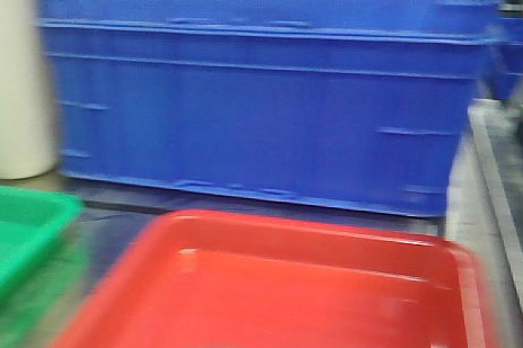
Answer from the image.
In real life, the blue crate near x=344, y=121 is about three hundred eighty-nine millimetres long.
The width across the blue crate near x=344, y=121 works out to one hundred fifty-nine millimetres.
